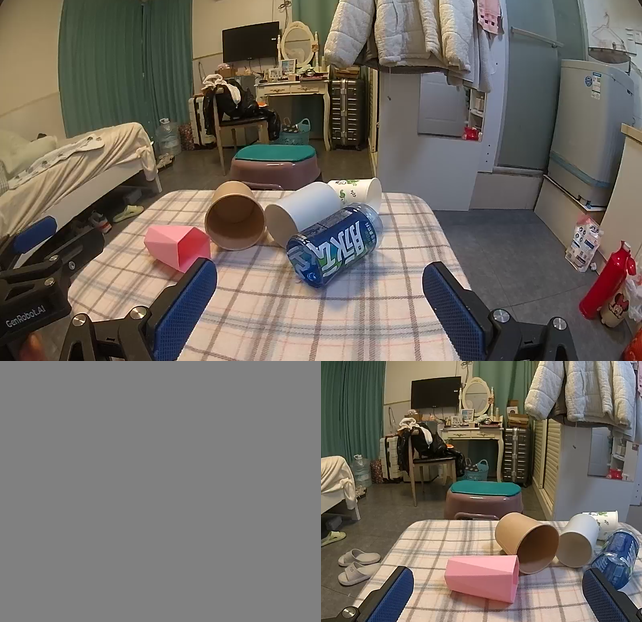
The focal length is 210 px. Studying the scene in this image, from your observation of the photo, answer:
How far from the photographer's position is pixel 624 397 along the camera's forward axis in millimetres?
810

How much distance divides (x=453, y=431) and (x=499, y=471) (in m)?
0.735

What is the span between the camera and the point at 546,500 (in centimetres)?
173.1

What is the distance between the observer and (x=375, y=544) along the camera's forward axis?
1282 millimetres

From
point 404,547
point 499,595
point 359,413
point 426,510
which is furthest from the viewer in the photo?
point 359,413

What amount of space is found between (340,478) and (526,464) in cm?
195.5

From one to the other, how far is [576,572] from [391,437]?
2710mm

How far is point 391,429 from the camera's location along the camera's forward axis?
9.476 feet

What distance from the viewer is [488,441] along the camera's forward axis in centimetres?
253.2

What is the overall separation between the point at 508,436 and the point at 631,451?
4.583 feet

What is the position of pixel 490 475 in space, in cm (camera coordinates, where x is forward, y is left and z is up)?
(264.5, -12.1, 20.2)

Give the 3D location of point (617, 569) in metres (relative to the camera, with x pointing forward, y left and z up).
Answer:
(0.235, -0.195, -0.108)

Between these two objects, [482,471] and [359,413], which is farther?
[359,413]

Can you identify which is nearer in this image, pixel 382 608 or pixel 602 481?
pixel 382 608

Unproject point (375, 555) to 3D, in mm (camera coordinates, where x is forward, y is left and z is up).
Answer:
(1118, 662, -377)

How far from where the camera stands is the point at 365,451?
3061 mm

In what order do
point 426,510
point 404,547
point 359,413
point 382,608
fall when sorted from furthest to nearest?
1. point 359,413
2. point 426,510
3. point 404,547
4. point 382,608

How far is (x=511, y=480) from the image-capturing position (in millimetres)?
2459

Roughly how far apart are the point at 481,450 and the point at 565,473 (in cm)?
151.7

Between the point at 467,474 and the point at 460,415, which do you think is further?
the point at 460,415

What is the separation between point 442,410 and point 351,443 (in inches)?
70.46

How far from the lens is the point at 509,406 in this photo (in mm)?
2534

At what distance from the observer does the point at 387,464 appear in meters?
2.644
